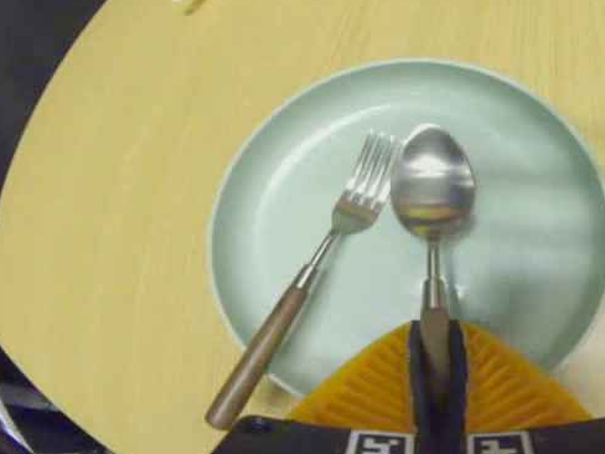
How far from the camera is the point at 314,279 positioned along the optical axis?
0.22 meters

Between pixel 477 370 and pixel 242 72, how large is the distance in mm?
284

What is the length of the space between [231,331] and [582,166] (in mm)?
198

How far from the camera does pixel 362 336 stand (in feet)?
0.65

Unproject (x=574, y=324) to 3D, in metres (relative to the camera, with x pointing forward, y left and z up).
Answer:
(0.144, -0.114, -0.057)

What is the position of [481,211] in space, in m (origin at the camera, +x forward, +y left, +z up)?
(0.187, -0.089, 0.007)

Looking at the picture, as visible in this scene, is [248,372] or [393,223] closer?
[248,372]

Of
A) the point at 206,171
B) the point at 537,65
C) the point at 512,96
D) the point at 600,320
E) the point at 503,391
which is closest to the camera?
the point at 503,391

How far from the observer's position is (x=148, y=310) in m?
0.27

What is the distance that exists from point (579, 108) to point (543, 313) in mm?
139

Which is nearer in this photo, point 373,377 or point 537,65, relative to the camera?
point 373,377

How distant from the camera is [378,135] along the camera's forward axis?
0.22 m

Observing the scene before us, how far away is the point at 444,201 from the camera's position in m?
0.16

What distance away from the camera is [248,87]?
286 mm

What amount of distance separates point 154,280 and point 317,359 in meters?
0.14

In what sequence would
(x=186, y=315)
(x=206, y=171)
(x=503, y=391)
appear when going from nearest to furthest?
(x=503, y=391) < (x=186, y=315) < (x=206, y=171)

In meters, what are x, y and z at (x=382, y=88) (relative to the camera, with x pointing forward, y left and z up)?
(0.217, -0.044, 0.092)

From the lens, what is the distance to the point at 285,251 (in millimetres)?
226

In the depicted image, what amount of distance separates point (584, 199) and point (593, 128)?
6.1cm

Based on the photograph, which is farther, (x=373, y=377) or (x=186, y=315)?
(x=186, y=315)

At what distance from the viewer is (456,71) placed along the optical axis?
0.19 meters

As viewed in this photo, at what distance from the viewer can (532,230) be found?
0.567 ft

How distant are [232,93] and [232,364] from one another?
0.22m
